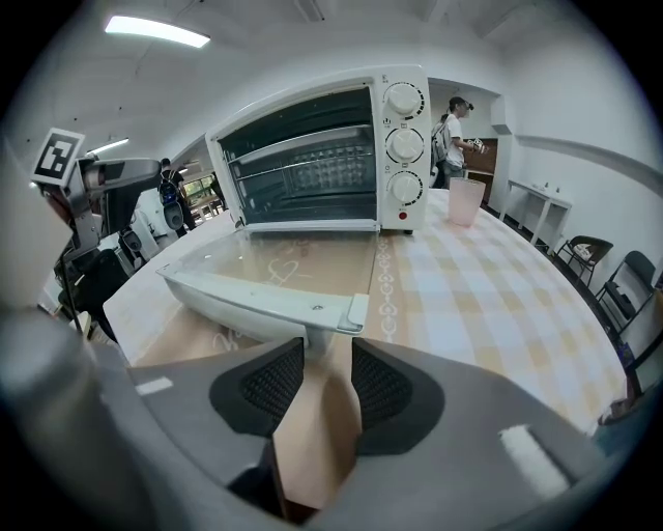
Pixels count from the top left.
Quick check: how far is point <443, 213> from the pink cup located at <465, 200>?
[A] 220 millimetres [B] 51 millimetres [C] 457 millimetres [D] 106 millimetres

D

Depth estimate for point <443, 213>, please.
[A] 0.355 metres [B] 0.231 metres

A

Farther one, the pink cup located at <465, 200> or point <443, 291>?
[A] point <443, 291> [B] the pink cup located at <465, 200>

B

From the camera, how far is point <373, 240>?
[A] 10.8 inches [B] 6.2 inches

A

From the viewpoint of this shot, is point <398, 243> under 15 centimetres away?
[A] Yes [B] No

B

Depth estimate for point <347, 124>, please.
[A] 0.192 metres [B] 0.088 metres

A

